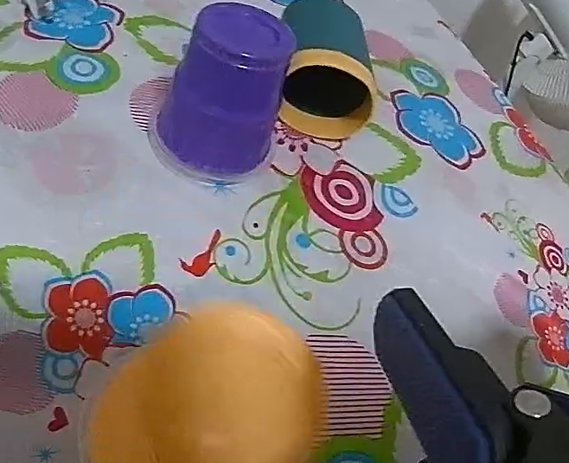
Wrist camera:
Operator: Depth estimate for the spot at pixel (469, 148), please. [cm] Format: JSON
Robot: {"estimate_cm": 39.4}
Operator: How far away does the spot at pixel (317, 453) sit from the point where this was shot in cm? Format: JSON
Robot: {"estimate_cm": 21.8}
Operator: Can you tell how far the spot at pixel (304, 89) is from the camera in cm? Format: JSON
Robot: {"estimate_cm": 36.4}
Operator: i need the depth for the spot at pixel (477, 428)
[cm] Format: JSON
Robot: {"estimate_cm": 7.9}
